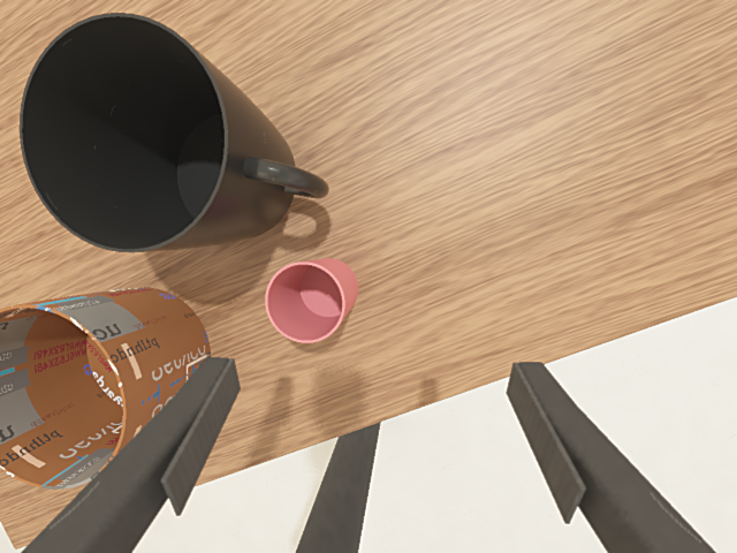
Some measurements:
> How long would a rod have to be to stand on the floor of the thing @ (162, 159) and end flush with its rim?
approximately 9.4 cm
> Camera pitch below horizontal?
approximately 80 degrees
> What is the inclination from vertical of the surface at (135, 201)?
approximately 3 degrees
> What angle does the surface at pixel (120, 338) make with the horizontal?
approximately 90 degrees
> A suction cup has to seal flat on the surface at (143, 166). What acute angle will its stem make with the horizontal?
approximately 4 degrees
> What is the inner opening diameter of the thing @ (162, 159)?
approximately 9.4 cm
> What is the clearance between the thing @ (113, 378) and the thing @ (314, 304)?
approximately 7.6 cm
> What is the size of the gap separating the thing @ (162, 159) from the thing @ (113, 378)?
approximately 4.9 cm
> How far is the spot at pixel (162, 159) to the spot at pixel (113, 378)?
approximately 17.0 cm
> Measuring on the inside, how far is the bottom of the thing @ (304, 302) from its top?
approximately 5.1 cm
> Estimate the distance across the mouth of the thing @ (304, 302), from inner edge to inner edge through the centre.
approximately 4.2 cm
